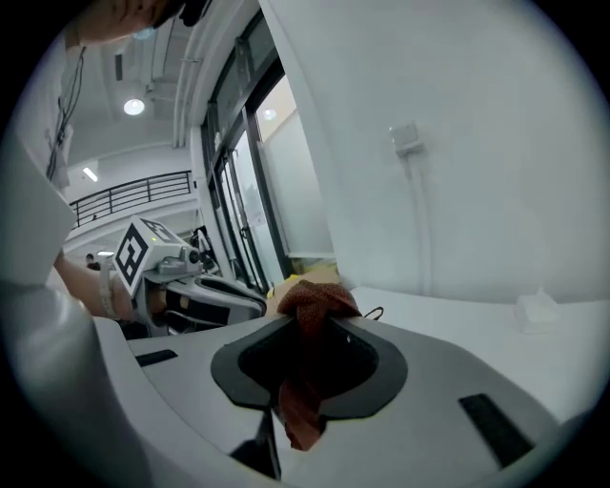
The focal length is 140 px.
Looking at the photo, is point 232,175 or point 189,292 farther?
point 232,175

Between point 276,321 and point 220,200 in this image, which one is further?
point 220,200

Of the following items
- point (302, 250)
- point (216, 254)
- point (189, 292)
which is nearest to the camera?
point (189, 292)

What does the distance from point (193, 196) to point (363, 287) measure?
16.187ft

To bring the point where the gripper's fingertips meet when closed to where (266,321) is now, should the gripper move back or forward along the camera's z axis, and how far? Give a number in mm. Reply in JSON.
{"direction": "back", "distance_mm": 23}

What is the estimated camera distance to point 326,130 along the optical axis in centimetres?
49.9

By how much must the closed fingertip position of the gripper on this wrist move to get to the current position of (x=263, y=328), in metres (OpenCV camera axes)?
(-0.020, -0.003, -0.032)

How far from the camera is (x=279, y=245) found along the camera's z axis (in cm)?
148.8

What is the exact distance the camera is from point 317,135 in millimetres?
519

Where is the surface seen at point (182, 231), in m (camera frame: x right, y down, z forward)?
(-3.665, -0.302, 3.324)

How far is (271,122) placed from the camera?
1171mm

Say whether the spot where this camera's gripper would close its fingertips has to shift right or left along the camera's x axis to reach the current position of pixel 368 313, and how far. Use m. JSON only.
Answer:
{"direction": "right", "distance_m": 0.189}

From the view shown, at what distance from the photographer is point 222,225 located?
3.116m

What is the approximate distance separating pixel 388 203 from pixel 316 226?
724 mm

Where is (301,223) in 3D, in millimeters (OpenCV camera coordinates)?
(-79, -160, 1257)

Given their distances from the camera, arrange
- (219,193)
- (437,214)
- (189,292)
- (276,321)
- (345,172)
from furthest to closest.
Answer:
(219,193), (345,172), (437,214), (189,292), (276,321)

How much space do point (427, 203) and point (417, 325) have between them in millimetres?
350

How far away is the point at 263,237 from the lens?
1.761 meters

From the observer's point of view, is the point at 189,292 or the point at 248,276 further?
the point at 248,276

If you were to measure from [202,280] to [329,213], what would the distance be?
1.702 feet

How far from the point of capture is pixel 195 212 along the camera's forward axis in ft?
11.708

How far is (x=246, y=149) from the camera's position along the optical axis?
1542 mm

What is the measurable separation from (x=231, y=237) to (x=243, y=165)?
149.5cm

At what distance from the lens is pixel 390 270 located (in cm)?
49.6

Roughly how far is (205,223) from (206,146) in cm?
204.1

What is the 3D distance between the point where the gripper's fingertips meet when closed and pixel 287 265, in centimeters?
148.3

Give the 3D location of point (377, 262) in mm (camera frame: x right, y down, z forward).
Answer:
(259, 81, 525)
